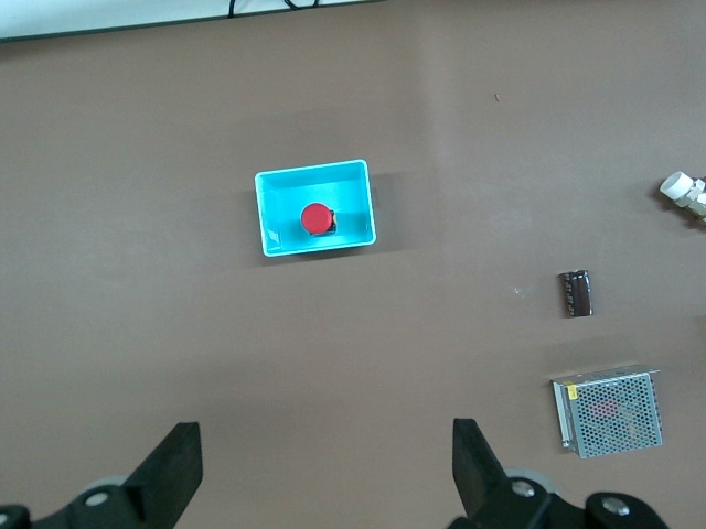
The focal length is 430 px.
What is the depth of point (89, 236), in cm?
62.1
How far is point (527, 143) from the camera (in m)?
0.60
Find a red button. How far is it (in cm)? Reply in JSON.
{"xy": [317, 218], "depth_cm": 53.1}
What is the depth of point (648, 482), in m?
0.59
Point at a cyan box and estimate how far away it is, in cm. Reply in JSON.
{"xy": [276, 220], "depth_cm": 59.9}
